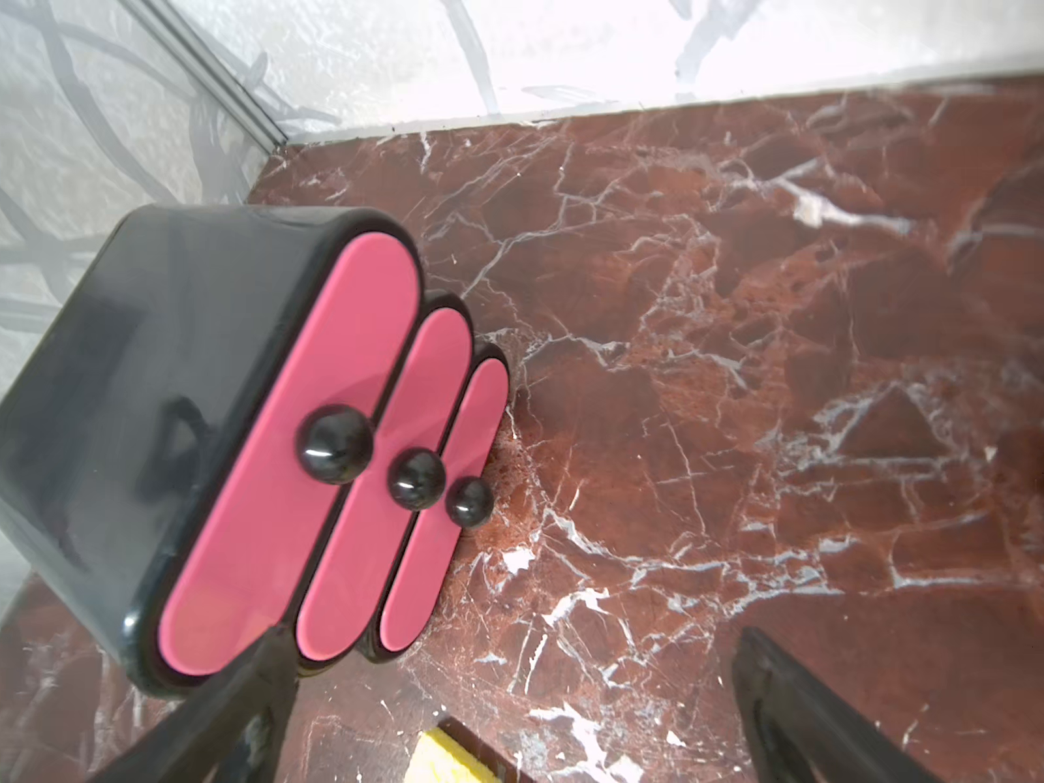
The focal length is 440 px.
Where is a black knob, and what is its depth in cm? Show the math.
Location: (333, 438)
Endpoints: (302, 427), (369, 461)
Size in pixels = sqrt((369 - 302)^2 + (461 - 427)^2) = 75 px
Actual size: about 2.9 cm
Depth = focal length * actual size / size in pixels = 440 * 2.9 / 75 = 17.0 cm
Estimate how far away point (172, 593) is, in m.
0.149
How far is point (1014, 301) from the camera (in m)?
0.235
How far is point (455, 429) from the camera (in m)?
0.269
